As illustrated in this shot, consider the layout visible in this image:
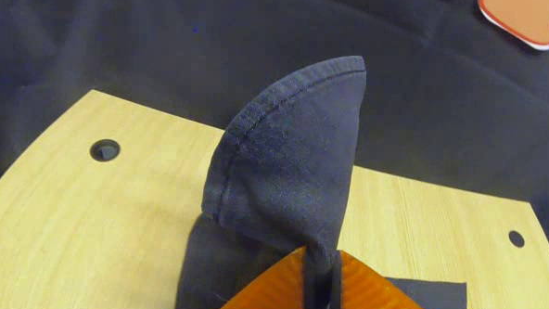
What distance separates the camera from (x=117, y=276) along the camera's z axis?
300 millimetres

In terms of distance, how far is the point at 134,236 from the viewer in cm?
35.3

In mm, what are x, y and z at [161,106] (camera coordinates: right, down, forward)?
(-225, -102, 550)

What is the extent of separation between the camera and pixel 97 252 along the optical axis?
314 mm

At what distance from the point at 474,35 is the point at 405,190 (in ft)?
1.114

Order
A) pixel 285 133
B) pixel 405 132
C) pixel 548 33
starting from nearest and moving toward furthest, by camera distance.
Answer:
pixel 285 133, pixel 548 33, pixel 405 132

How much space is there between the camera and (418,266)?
1.267 ft

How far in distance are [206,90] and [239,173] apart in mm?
399

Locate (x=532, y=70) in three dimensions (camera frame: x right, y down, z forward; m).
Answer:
(0.383, -0.137, 0.301)

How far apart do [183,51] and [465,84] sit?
456mm

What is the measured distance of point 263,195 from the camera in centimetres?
14.5

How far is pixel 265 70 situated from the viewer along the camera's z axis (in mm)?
452

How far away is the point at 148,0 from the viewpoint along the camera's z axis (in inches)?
15.25

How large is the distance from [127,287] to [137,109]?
382mm

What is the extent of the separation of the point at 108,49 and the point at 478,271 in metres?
0.831

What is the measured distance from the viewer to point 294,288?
0.111 metres

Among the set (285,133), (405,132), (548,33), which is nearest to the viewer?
(285,133)

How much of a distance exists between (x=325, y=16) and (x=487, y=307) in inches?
23.71

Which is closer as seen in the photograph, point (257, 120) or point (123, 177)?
point (257, 120)

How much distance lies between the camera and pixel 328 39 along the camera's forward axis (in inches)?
15.36

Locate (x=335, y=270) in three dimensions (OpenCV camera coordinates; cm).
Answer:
(2.5, 6.1, 12.4)

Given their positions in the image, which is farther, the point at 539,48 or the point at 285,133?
the point at 539,48

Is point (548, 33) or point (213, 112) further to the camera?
point (213, 112)
